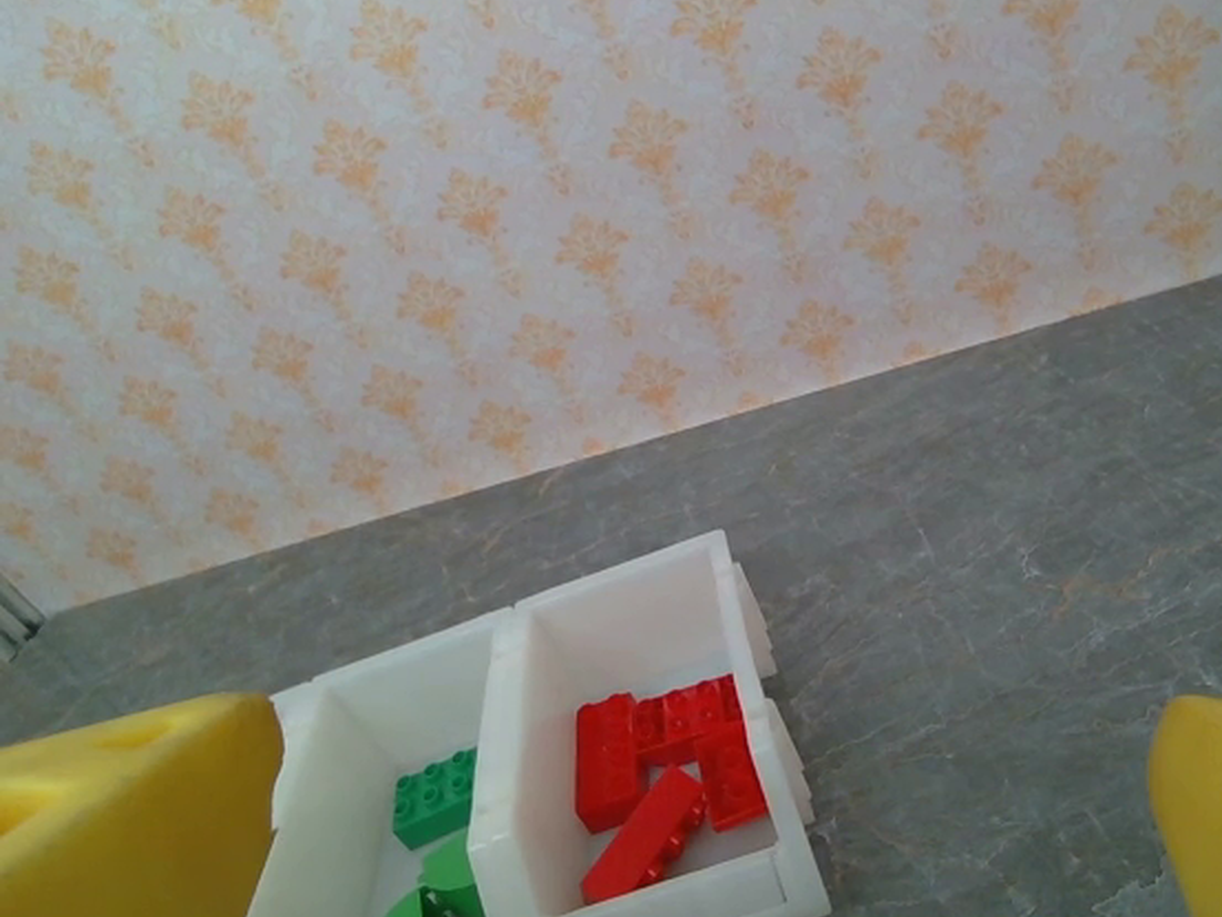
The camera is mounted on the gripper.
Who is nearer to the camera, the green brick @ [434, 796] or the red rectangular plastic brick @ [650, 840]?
The red rectangular plastic brick.
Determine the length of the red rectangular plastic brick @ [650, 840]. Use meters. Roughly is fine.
0.06 meters.
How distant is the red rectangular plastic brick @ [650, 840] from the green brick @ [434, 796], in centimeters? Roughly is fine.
14 centimeters.
